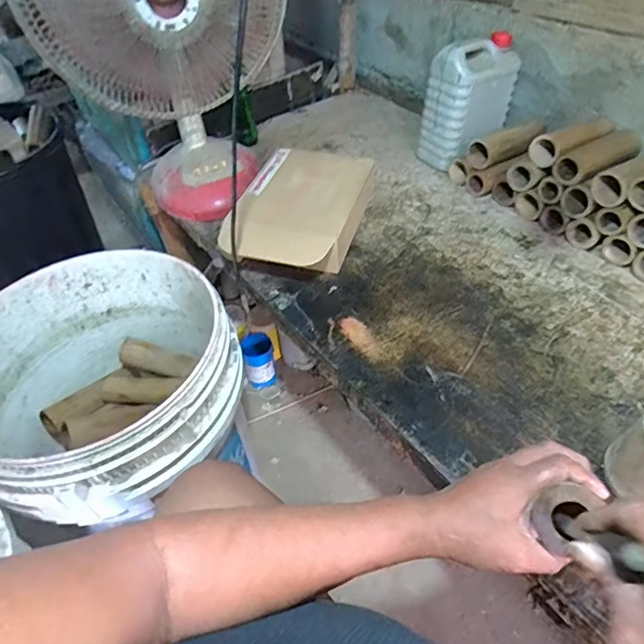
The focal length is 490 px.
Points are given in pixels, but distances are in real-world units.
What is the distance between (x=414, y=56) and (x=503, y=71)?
0.37 m

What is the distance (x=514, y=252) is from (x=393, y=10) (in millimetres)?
775

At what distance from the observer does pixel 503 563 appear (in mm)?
383

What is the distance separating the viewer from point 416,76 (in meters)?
1.26

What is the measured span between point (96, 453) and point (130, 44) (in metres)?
0.59

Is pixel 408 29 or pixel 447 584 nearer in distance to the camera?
pixel 447 584

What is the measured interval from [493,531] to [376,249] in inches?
22.46

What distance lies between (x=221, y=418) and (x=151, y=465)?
0.387ft

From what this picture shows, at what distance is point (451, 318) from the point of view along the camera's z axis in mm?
751

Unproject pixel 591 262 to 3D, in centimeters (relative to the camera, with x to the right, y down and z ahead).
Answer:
(46.3, -10.2, 83.6)

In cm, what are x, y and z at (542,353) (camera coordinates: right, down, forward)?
(31.4, 4.5, 69.5)

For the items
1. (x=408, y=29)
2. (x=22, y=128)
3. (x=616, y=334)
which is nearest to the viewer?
(x=616, y=334)

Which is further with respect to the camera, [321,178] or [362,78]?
[362,78]

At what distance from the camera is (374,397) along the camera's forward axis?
654 millimetres

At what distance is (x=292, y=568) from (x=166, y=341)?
0.74 meters

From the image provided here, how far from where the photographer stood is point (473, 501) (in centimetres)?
40.2

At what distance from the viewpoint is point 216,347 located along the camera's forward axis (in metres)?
0.71

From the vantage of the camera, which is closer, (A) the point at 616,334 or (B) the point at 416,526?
(B) the point at 416,526

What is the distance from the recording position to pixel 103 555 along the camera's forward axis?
1.016ft

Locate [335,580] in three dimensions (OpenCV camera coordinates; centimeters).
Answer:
(1.1, 20.2, 38.1)

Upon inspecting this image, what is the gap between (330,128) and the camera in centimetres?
122.3

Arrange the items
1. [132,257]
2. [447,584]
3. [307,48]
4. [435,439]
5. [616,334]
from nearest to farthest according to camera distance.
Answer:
[435,439], [616,334], [132,257], [447,584], [307,48]

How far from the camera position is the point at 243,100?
42.98 inches
